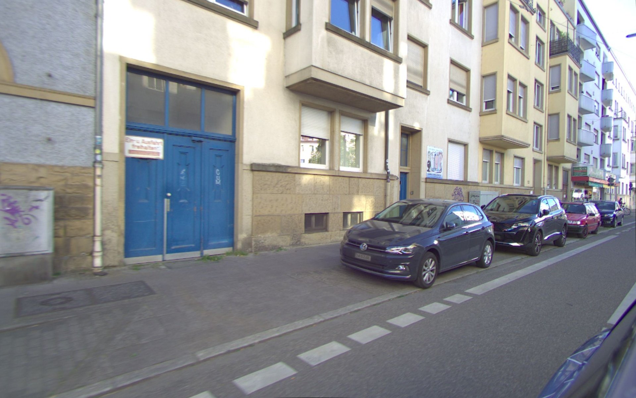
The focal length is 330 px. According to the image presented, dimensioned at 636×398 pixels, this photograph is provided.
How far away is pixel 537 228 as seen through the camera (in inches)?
342

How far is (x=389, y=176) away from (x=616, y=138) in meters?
44.5

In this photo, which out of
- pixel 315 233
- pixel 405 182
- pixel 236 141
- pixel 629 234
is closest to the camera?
pixel 236 141

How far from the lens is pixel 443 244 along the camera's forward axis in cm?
573

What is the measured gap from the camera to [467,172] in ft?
48.8

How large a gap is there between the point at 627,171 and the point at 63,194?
54.6 m

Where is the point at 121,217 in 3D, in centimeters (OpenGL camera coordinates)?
(-352, -38, -602)

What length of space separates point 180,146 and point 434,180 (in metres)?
9.61

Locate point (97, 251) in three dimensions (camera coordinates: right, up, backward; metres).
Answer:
(-3.73, -0.94, -5.68)

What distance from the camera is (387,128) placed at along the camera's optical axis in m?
10.9

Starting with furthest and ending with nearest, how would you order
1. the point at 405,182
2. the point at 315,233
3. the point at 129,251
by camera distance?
the point at 405,182 > the point at 315,233 > the point at 129,251

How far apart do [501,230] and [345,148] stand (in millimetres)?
4998

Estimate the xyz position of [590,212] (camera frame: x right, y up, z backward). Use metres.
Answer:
(11.41, -0.70, -13.57)

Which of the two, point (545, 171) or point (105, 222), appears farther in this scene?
point (545, 171)

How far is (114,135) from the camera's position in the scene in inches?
234

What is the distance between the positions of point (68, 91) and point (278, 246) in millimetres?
5096

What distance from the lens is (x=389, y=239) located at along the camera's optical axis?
18.0ft

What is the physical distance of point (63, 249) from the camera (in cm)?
540

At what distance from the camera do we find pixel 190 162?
7043 millimetres

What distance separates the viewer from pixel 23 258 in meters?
4.84

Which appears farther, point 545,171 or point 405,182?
point 545,171

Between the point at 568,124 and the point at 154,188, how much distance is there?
25.3 m

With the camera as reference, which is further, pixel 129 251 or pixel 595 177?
pixel 595 177
